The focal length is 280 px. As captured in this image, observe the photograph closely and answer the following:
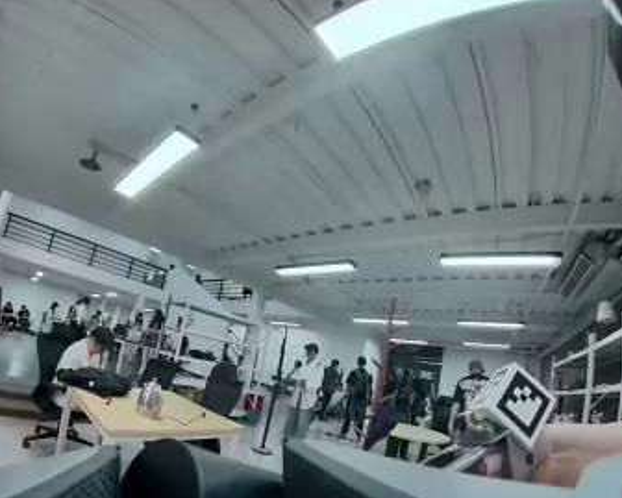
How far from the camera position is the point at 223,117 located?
6.540ft

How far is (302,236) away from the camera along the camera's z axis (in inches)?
149.09

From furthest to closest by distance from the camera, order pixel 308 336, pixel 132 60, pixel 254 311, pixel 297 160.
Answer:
pixel 308 336
pixel 254 311
pixel 297 160
pixel 132 60

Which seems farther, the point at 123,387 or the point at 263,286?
the point at 263,286

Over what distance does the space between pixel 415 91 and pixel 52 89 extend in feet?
8.274

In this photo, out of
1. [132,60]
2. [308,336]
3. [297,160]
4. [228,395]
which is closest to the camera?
[132,60]

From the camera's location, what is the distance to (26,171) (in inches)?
89.43

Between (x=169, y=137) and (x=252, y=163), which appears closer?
(x=169, y=137)

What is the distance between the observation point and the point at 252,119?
70.55 inches

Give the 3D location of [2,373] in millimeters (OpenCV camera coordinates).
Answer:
(-3662, 1410, 1779)

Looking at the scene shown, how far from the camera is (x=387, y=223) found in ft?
10.679

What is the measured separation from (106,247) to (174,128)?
451.0cm

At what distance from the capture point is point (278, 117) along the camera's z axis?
69.37 inches

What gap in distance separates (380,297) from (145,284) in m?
4.603

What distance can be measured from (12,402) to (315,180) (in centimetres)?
393.6

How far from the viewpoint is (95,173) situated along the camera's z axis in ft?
8.231

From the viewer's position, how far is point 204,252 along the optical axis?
4.451m

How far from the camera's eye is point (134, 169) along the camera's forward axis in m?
1.946

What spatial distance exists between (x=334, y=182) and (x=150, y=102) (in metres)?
1.683

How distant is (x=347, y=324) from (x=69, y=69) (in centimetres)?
535.2

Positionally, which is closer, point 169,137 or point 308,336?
point 169,137

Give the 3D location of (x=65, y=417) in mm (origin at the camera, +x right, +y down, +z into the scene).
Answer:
(-1695, 1200, 1230)

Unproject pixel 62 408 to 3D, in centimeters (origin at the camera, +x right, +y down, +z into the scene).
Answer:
(-187.0, 122.3, 134.2)
